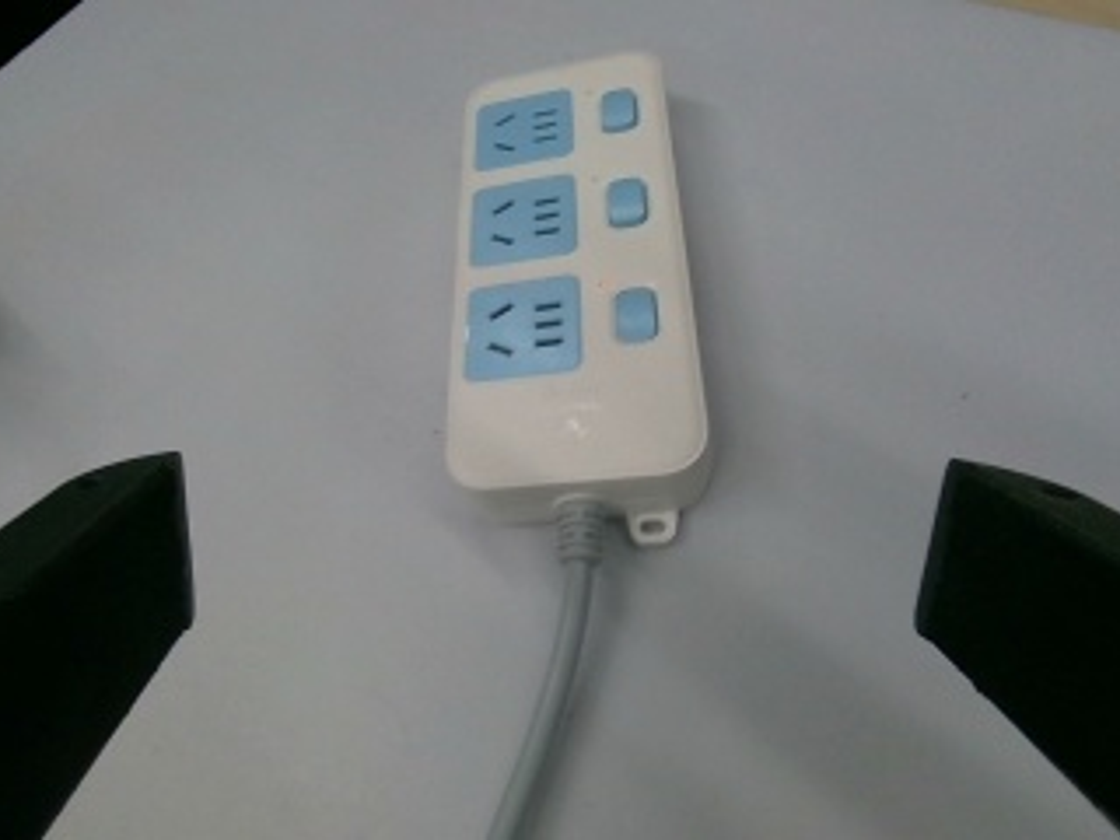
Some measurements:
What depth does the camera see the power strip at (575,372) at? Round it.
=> 21cm
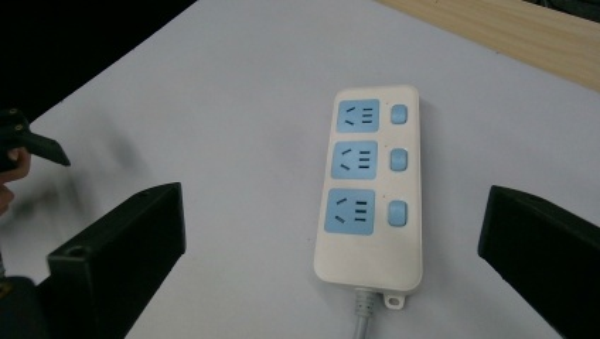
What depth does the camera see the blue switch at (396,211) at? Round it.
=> 21cm
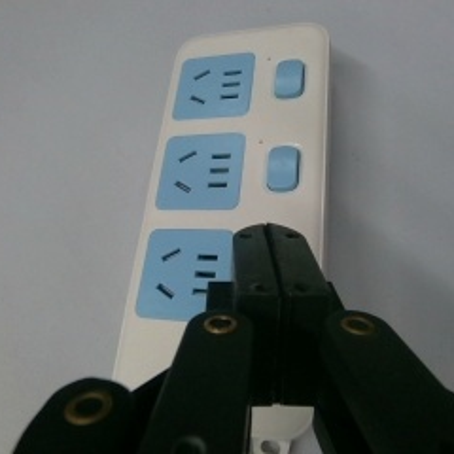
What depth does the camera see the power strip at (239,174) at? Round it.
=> 16cm
